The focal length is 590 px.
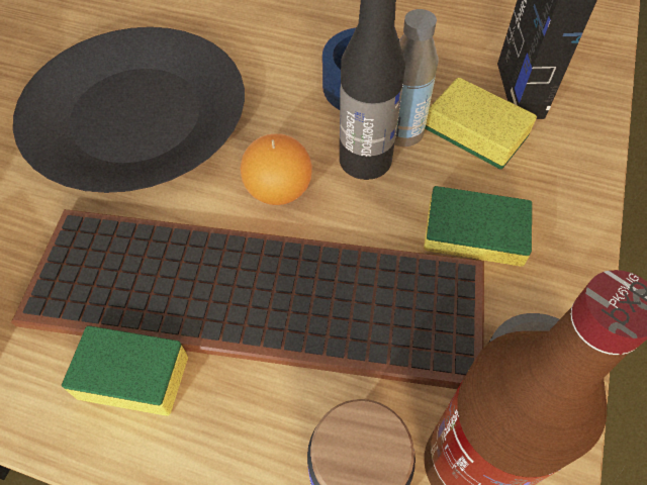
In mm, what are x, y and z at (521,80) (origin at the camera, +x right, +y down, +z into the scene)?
(222, -182, 659)

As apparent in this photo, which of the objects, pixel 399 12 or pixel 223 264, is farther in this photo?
pixel 399 12

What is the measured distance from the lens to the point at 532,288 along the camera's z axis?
57.3 cm

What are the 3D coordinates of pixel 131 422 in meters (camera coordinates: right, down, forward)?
(-0.166, 0.156, 0.507)

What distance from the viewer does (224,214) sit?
623 mm

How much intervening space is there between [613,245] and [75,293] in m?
0.53

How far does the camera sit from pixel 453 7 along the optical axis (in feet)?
2.63

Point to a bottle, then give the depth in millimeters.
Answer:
(539, 391), 286 millimeters

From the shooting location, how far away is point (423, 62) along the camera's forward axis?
0.57 meters

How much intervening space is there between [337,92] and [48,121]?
337 millimetres

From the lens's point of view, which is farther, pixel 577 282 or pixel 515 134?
pixel 515 134

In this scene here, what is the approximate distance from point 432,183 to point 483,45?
0.24 metres

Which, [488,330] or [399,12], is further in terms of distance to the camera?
[399,12]

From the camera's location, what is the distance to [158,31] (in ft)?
2.45

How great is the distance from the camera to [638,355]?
1.43 meters

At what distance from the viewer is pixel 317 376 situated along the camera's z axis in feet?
1.73

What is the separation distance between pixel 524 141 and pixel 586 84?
132mm

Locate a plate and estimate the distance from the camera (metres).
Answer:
[128,109], 0.700 metres

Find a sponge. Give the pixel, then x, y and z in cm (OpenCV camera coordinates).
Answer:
(479, 122), at (17.2, -13.2, 64.5)

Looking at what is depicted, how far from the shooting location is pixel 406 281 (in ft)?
1.83
